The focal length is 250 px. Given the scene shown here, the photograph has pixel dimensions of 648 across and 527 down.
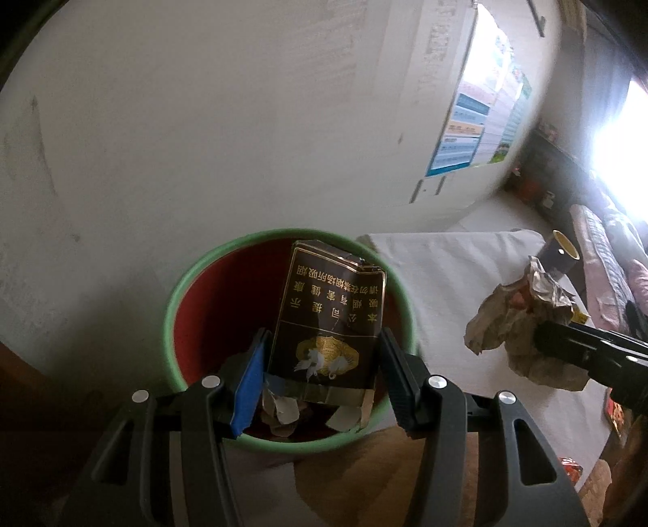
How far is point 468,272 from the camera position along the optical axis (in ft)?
1.098

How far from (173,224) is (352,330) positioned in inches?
11.14

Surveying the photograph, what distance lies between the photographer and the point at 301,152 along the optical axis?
338mm

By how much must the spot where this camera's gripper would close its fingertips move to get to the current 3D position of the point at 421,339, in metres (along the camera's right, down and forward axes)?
(0.103, 0.036, 0.117)

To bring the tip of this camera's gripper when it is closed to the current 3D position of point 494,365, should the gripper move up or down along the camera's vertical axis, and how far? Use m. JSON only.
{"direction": "down", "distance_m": 0.077}

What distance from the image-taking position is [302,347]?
101 mm

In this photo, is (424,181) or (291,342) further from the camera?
(424,181)

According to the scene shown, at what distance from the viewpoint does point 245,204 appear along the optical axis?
0.338 metres

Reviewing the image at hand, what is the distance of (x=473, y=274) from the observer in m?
0.332

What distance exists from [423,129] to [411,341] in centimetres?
50.3

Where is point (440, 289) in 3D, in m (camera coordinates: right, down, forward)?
(0.149, 0.022, 0.301)

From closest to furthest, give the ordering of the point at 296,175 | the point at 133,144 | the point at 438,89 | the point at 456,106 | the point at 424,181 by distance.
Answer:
the point at 133,144, the point at 296,175, the point at 438,89, the point at 456,106, the point at 424,181

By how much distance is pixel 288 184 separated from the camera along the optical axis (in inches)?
14.50

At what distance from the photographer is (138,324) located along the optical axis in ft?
1.062

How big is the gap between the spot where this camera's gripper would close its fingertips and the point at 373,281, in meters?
0.040

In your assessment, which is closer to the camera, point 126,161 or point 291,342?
point 291,342

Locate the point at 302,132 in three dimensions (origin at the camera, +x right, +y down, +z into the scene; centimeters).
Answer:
(-3.2, -19.7, 31.3)

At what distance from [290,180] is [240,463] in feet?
2.401

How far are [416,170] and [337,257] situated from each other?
593mm

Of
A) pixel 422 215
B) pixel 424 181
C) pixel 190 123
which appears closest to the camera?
pixel 190 123

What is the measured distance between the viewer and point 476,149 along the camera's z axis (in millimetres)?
793

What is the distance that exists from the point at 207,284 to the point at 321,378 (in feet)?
0.660

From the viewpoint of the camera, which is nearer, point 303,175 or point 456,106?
point 303,175

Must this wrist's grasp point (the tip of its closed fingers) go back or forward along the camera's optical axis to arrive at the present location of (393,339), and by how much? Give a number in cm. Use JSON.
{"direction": "back", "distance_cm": 2.9}

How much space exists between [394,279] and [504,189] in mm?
2426

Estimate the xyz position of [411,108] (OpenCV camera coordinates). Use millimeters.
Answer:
(176, -336, 409)

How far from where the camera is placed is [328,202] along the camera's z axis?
0.461 metres
